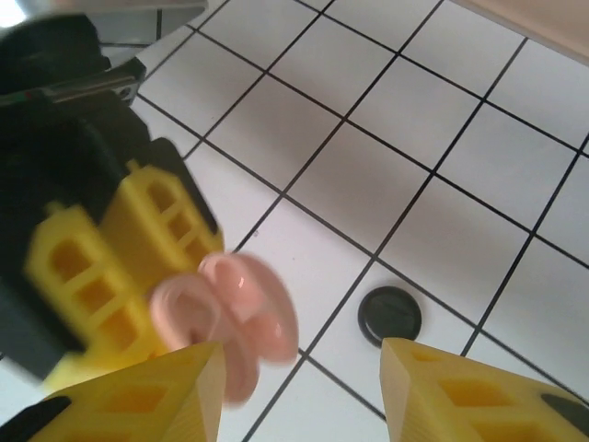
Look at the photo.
the pink case at 235,308 is the destination; in depth from the camera, the black case at 388,316 goes closer
In this photo, the way the pink case at 235,308 must go, left or right, to reach the black case at 388,316 is right.
